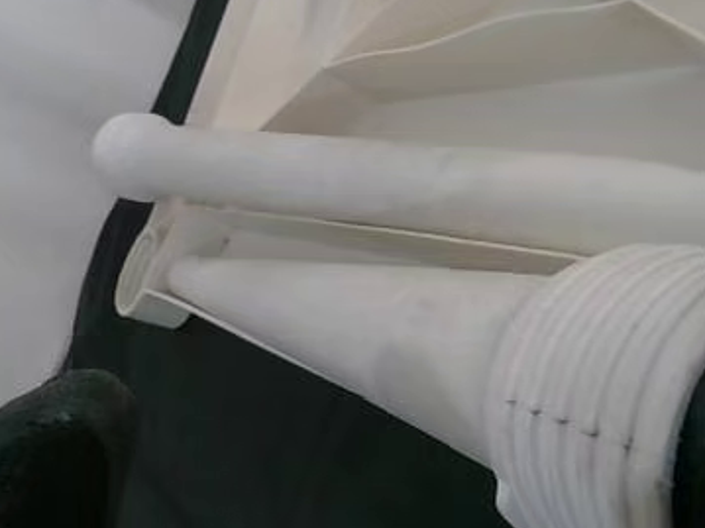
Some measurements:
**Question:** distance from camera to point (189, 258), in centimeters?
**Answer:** About 30 centimeters.

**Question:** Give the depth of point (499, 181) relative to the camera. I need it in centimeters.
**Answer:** The camera is 18 centimeters from point (499, 181).

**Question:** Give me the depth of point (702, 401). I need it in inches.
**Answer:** That's 3 inches.

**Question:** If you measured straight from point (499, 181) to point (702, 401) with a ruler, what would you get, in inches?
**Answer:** approx 4 inches

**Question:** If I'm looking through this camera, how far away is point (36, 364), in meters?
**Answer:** Depth: 0.71 meters.

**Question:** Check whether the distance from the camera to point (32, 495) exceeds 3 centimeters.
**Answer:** Yes

